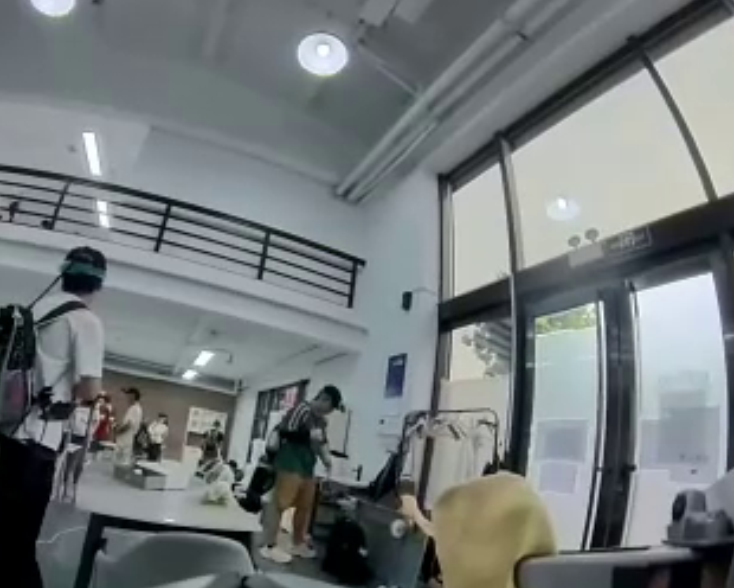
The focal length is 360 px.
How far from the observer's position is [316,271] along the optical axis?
464.9 centimetres

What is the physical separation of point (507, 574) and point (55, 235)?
4081mm

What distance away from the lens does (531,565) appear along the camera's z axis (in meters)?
0.176

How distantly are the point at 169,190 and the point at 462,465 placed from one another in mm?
4302

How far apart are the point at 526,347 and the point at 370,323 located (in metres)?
1.954

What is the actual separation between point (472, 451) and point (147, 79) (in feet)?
17.961

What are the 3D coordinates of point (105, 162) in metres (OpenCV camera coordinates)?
(-3.699, -2.288, 4.551)

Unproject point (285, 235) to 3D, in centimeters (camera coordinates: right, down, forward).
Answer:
(-99.8, -76.2, 459.0)

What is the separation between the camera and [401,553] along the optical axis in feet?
7.138

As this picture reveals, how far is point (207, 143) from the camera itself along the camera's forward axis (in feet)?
15.079

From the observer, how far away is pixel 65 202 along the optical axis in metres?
3.152

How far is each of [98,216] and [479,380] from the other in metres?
4.309

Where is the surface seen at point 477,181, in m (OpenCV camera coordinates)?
(1.306, -1.327, 4.493)

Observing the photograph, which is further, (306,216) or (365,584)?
(306,216)

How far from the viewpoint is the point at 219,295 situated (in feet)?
12.022

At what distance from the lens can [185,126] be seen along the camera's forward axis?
4273 millimetres

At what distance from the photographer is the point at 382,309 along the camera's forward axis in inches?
174.93

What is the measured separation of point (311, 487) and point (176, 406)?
11.239ft

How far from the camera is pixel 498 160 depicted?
13.954 feet

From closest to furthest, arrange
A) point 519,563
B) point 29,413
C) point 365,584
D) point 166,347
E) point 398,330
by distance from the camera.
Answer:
point 519,563, point 29,413, point 365,584, point 398,330, point 166,347

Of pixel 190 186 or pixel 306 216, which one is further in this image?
pixel 306 216

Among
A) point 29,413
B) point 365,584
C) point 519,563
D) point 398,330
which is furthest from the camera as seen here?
point 398,330

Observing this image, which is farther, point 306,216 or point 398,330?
point 306,216
